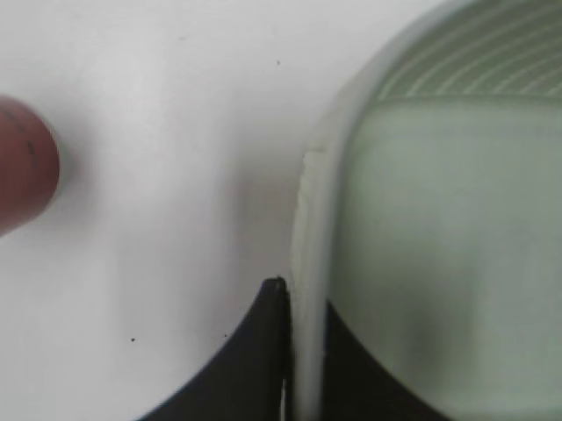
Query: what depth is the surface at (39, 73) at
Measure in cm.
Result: approximately 18.1 centimeters
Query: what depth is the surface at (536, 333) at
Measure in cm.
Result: approximately 18.9 centimeters
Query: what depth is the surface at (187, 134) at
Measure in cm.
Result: approximately 18.9 centimeters
